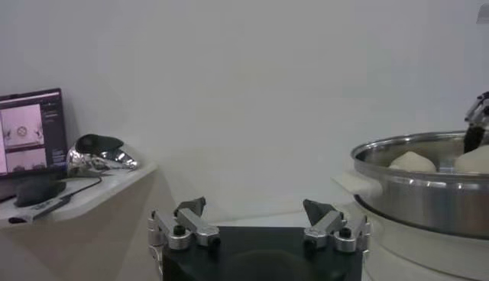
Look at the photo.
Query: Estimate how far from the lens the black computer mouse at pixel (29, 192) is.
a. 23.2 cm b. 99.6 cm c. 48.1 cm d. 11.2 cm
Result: c. 48.1 cm
